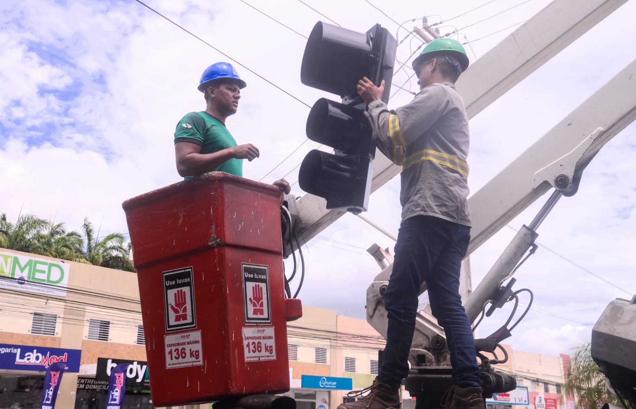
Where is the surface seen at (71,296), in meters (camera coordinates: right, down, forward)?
(-8.74, 3.26, 20.42)

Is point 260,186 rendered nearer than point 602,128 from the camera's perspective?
Yes

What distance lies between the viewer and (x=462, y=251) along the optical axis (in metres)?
3.01

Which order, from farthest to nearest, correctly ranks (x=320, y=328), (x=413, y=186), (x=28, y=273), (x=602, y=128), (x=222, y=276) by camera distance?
(x=320, y=328), (x=28, y=273), (x=602, y=128), (x=413, y=186), (x=222, y=276)

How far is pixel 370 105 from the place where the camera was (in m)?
3.05

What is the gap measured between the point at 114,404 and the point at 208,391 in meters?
20.1

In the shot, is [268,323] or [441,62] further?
[441,62]

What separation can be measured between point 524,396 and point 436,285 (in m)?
37.4

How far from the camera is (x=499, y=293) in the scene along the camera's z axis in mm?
3828

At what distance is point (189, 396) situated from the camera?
255 centimetres

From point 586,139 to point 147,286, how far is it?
284 centimetres

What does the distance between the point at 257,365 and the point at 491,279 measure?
1939mm

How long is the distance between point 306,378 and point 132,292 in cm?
918

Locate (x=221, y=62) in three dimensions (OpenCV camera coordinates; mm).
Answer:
(-581, -853, 3467)

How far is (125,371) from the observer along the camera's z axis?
20906mm

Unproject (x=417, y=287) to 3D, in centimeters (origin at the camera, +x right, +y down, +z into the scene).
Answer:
(48, 40, 278)

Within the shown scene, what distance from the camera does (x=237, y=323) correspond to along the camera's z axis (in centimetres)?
249

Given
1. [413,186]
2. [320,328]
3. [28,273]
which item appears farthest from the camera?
[320,328]

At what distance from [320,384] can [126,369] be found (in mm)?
9943

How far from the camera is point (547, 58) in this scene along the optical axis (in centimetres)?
402

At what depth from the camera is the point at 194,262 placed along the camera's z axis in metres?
2.57

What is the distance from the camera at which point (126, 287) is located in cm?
2233
